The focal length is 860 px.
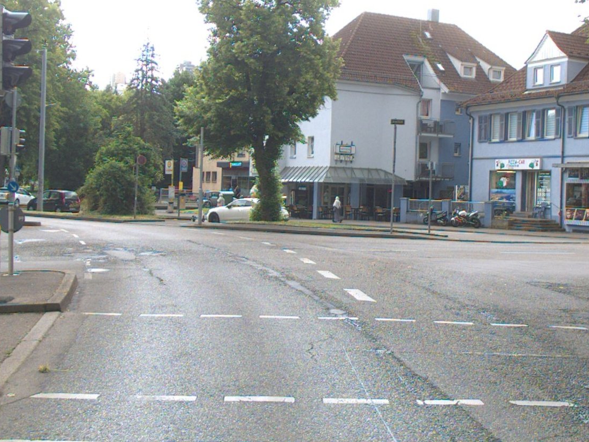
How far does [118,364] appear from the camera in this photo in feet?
24.4

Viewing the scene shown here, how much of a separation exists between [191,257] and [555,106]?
3396cm

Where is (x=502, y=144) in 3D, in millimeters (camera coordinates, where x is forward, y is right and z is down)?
(51834, 12666, -4394)

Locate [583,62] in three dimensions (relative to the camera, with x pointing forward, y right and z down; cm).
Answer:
(4768, 1629, -850)

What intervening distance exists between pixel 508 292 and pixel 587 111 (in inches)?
1355

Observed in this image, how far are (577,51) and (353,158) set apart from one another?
52.1 ft

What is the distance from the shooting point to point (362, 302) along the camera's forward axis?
11769mm

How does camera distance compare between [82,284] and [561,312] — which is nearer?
[561,312]

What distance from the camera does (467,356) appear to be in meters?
8.10

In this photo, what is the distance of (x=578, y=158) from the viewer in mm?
46110

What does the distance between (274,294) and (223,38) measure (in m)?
25.8

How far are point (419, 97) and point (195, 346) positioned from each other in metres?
51.3

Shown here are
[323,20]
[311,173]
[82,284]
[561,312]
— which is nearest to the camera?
[561,312]

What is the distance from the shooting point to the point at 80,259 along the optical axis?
18238 mm

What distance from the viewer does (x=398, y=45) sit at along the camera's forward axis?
61.8 m

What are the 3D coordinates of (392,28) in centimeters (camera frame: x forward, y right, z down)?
(6327, 728, -1360)

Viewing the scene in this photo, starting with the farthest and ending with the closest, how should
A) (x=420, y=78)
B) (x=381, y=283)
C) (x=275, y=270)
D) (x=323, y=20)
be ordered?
(x=420, y=78)
(x=323, y=20)
(x=275, y=270)
(x=381, y=283)

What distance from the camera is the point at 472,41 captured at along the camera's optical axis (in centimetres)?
6590

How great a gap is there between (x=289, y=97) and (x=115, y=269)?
21.8 metres

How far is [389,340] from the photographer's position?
351 inches

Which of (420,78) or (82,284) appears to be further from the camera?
(420,78)

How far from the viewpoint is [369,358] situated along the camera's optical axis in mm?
7935
